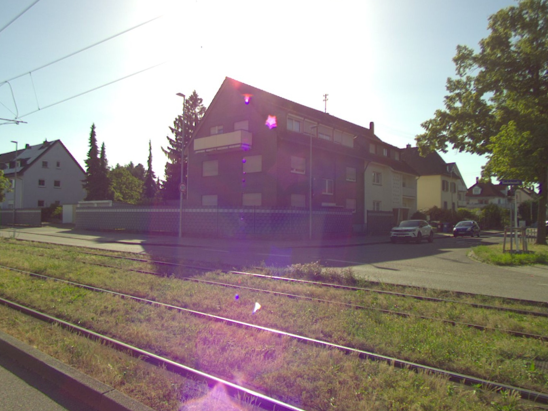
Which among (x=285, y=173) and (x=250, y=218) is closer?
(x=250, y=218)

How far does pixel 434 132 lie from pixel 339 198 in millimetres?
11504

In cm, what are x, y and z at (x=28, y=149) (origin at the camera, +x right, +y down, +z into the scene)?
(-3939, -881, 6149)

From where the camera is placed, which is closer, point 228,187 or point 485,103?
point 485,103

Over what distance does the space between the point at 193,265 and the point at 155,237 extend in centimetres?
1559

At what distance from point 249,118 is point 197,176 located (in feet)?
22.9

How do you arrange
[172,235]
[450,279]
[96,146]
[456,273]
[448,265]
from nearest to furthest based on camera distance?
[450,279], [456,273], [448,265], [172,235], [96,146]

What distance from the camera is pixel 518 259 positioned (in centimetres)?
1531

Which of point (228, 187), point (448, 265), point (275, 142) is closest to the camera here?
point (448, 265)

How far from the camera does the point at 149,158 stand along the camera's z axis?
61.2m

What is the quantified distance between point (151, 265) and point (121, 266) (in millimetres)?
801

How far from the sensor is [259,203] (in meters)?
29.2

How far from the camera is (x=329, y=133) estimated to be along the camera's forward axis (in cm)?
3451

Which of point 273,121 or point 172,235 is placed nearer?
point 172,235

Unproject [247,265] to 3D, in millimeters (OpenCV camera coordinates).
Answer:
(-820, 1803, 12487)

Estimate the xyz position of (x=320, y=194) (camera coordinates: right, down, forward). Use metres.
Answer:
(3.67, -0.82, 32.52)

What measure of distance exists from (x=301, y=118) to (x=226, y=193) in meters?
8.06

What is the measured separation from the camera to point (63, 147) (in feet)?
188

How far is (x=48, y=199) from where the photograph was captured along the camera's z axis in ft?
181

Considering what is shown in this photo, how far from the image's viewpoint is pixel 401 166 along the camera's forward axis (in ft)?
147

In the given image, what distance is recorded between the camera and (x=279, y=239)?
24.0 metres

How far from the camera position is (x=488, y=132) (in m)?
22.8

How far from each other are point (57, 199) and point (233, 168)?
38098 millimetres
